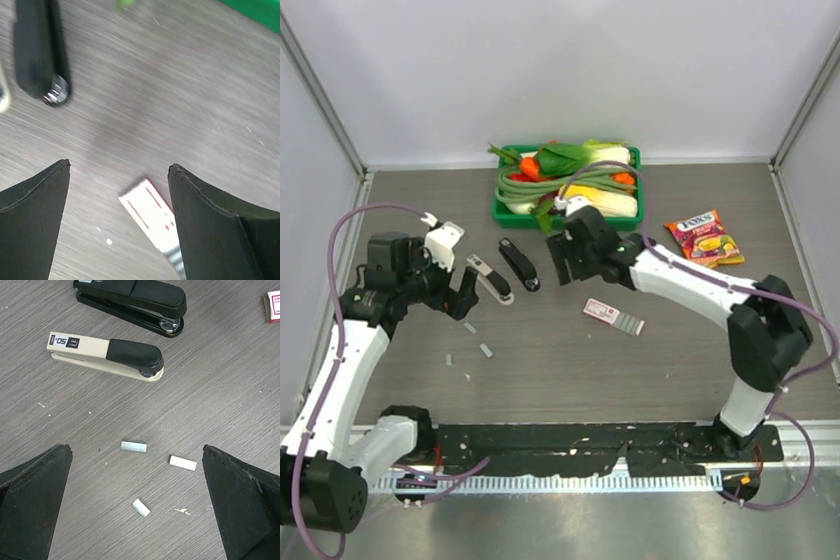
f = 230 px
| the green tray at pixel (x=279, y=14) range from camera | 0.207 m |
| the green tray at pixel (x=279, y=14) lateral side | right |
